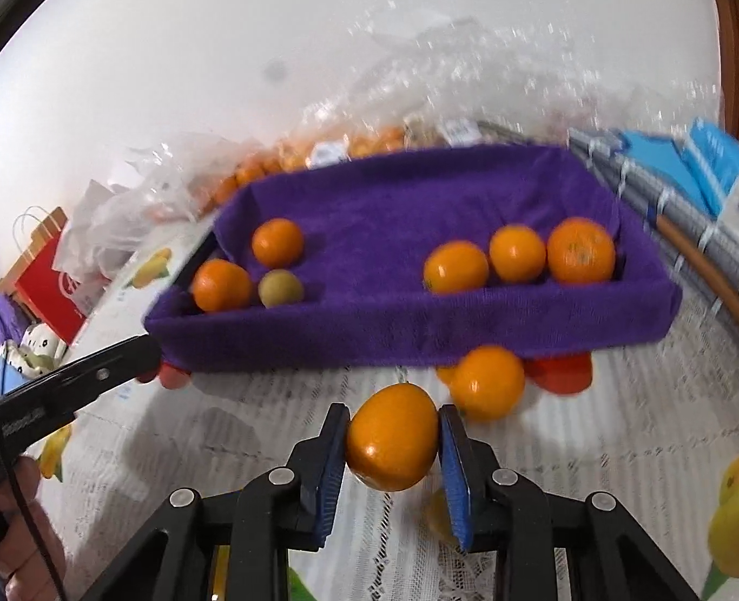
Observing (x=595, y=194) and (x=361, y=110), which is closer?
(x=595, y=194)

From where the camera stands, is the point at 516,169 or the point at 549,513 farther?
the point at 516,169

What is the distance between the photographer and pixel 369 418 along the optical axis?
0.338 feet

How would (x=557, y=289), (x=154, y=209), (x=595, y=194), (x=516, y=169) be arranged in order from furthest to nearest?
(x=154, y=209) > (x=516, y=169) > (x=595, y=194) > (x=557, y=289)

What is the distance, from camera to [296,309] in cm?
16.0

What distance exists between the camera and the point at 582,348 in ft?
0.458

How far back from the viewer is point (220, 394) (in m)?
0.183

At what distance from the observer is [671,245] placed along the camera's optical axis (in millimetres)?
156

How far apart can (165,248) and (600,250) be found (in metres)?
0.442

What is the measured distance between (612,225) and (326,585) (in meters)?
0.245

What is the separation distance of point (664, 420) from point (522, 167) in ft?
0.785

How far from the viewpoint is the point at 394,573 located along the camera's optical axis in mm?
95

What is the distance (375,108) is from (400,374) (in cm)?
35.5

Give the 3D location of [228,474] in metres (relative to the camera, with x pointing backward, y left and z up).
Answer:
(-0.142, 0.074, -0.086)

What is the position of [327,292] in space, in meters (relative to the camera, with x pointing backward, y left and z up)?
(-0.216, 0.027, 0.005)

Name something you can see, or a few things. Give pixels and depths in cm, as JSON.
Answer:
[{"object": "small yellow-green fruit", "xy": [280, 288], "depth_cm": 20.1}, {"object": "patterned tabletop", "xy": [631, 448], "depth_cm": 10.2}, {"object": "orange", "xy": [393, 437], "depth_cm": 9.6}, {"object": "red fruit", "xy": [560, 375], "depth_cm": 13.9}, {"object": "purple-lined tray", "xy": [414, 329], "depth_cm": 15.0}]

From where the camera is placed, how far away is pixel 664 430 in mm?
100

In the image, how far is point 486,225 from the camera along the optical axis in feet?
0.752
